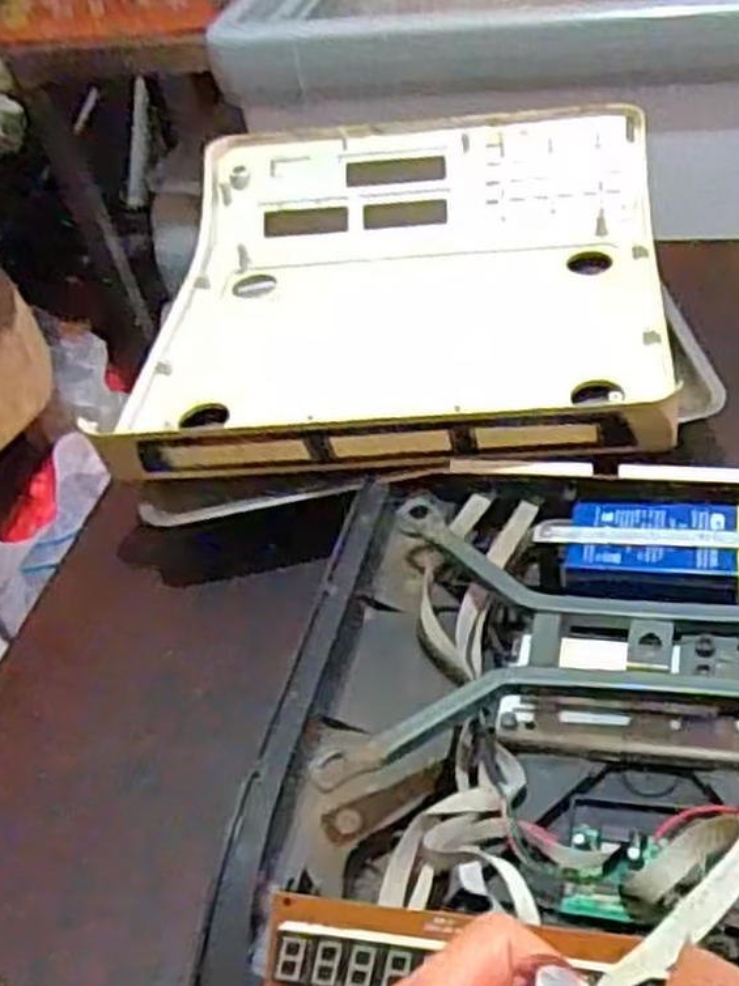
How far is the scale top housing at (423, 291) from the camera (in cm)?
68.7
